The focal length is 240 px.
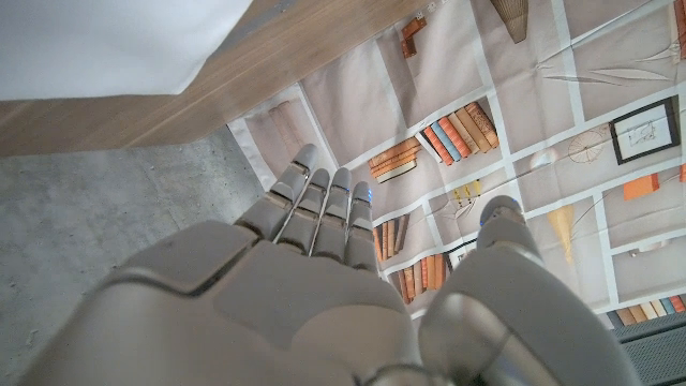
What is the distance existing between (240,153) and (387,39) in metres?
0.491

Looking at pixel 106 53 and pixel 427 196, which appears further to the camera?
pixel 427 196

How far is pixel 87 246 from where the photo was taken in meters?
0.307

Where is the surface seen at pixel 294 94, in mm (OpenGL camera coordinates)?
(-120, 223, -541)

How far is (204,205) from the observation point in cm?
52.2

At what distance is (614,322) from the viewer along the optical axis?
0.635 meters

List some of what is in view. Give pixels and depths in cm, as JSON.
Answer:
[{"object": "cloth", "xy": [97, 43], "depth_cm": 14.3}]

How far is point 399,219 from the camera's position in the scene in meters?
0.623

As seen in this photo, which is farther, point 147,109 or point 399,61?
point 399,61

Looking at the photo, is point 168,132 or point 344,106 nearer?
point 168,132

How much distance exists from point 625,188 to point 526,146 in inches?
9.42

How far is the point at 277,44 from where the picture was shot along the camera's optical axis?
0.325m

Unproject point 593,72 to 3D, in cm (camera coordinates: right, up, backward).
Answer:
(49.6, 24.1, -48.1)

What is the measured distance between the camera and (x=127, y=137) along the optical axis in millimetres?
364

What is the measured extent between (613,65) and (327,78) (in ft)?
1.892

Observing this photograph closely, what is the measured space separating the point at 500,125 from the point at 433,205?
0.708 ft

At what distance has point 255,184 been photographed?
0.733m

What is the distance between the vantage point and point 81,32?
0.444 ft
